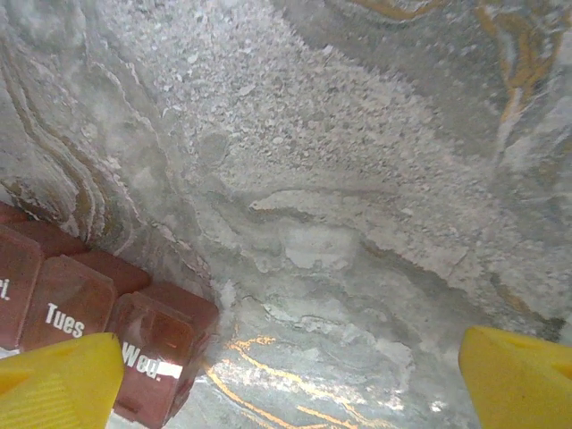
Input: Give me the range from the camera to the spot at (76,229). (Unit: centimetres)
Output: 13.6
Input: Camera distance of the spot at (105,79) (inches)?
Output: 5.1
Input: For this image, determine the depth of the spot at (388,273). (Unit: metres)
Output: 0.114
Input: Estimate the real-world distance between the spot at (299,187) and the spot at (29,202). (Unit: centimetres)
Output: 11.0
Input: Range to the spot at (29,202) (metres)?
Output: 0.139
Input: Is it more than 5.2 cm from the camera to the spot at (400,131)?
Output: yes
